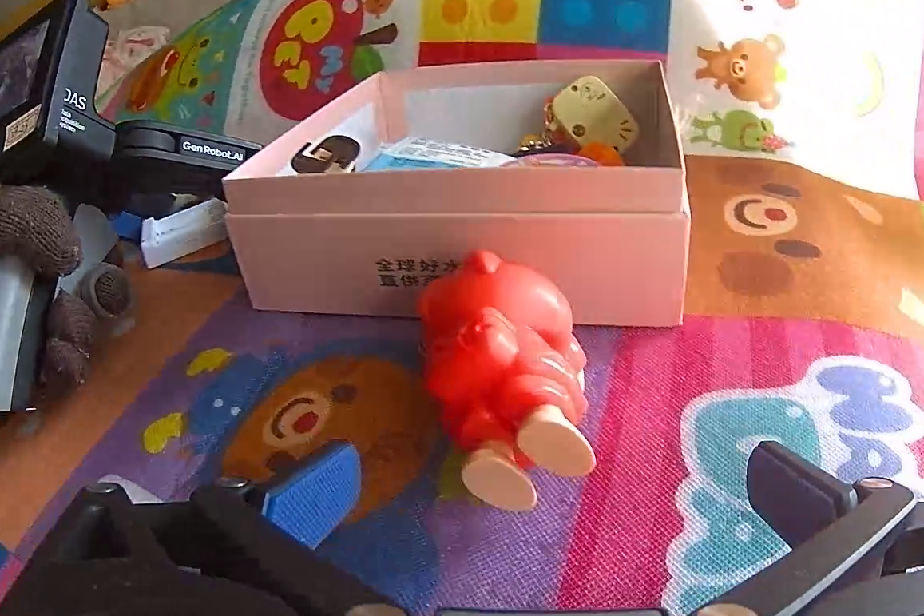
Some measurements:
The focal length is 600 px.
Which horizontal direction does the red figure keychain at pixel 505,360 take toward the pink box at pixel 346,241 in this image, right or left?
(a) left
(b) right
a

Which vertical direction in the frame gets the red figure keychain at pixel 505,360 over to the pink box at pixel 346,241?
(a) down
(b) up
b

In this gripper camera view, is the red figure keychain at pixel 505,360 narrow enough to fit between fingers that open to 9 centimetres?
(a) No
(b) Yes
b

